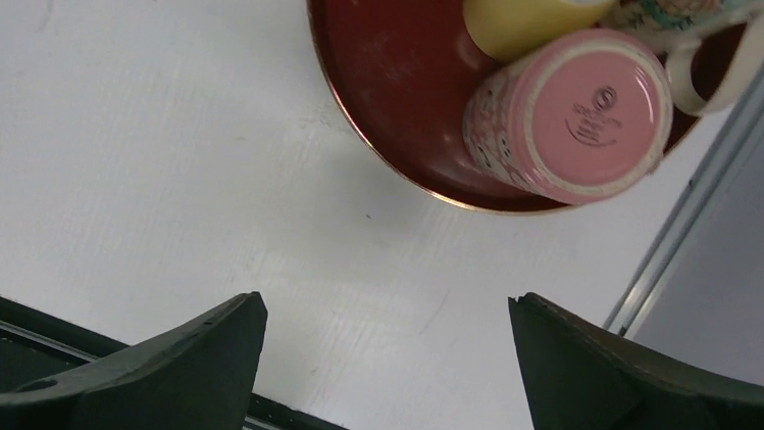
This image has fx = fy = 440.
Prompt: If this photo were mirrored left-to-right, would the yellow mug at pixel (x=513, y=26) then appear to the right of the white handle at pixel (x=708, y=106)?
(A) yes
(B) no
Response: (A) yes

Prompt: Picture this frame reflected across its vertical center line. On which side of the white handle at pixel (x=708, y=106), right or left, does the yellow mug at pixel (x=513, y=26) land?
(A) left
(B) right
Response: (B) right

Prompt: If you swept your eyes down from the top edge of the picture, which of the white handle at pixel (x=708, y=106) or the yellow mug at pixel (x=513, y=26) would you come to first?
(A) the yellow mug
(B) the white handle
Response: (A) the yellow mug

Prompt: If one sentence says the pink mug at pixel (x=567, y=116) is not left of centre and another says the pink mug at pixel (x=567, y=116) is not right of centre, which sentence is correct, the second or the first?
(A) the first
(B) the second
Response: (A) the first

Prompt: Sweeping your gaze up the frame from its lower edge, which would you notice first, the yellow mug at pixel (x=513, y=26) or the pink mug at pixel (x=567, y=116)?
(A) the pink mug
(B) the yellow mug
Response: (A) the pink mug

